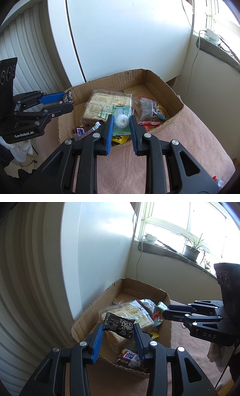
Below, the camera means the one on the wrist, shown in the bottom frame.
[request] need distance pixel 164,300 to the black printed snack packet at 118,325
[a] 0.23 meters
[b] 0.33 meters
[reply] a
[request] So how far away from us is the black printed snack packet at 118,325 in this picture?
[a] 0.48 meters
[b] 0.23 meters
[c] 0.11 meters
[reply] c
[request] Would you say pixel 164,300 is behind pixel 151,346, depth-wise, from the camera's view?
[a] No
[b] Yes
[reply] b
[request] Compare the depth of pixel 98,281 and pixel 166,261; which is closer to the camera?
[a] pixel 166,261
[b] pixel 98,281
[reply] b
